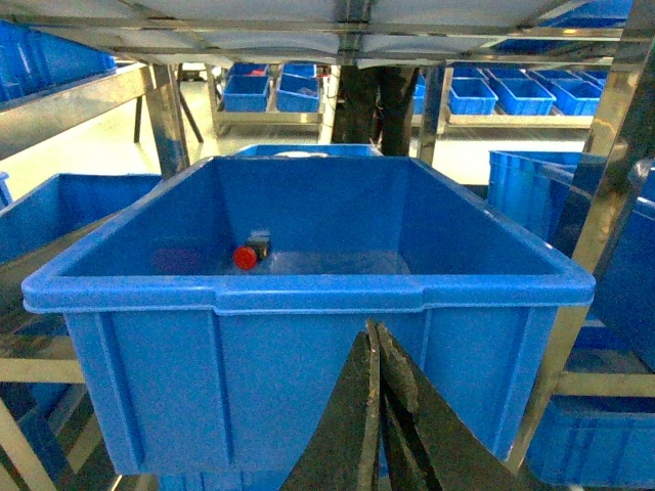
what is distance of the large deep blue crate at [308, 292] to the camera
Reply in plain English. 239 millimeters, roughly.
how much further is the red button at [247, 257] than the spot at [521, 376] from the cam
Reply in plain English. Close to 369 millimeters.
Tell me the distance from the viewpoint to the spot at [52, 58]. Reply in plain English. Its depth is about 708 millimeters.
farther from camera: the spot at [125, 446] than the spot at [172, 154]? no
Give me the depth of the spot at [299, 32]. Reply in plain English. Somewhere near 543 millimeters.
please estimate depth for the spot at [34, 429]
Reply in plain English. 563 millimeters, roughly.
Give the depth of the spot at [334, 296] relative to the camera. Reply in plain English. Close to 241 millimeters.
